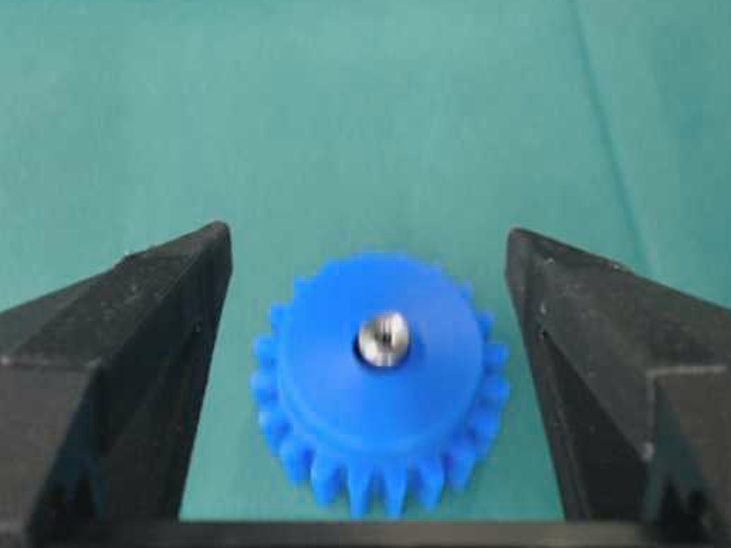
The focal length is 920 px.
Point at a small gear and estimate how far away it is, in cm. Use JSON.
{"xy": [379, 385], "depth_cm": 21.0}
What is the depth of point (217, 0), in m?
0.325
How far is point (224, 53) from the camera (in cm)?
31.3
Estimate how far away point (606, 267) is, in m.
0.130
